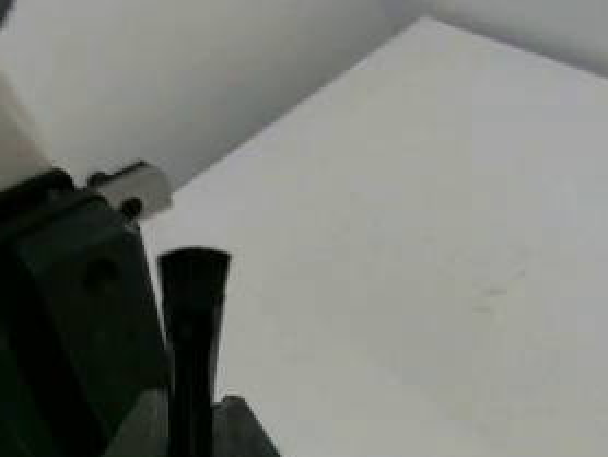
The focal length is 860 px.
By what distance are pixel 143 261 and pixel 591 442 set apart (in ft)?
1.31

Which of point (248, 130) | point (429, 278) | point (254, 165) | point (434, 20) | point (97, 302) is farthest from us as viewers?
point (248, 130)

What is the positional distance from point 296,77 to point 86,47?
0.820 feet

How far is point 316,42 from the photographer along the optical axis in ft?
3.25

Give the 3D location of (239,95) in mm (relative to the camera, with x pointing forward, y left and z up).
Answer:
(967, 74, 147)

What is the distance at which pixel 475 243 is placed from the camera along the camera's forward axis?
0.65m

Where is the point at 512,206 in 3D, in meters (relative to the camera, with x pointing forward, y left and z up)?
(0.664, -0.154, 0.015)

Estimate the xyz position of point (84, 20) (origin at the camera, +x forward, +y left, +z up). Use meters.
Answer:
(0.846, 0.218, 0.205)

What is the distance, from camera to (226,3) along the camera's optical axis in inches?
36.11

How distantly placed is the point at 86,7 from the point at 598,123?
0.48m

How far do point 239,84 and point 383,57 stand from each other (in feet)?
0.55

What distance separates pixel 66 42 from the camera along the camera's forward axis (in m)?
0.84

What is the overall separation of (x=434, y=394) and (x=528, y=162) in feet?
0.74

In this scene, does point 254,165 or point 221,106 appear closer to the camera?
point 254,165

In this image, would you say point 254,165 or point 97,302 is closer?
point 97,302

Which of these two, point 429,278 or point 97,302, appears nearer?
point 97,302

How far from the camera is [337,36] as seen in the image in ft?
3.29

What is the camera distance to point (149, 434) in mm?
119

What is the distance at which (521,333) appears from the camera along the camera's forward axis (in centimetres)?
57.2

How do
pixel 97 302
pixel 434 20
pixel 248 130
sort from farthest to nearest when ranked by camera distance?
pixel 248 130 > pixel 434 20 > pixel 97 302

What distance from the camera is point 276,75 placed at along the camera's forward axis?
98.1 centimetres

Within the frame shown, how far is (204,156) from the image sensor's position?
38.31 inches

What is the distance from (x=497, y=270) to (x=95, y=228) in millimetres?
492
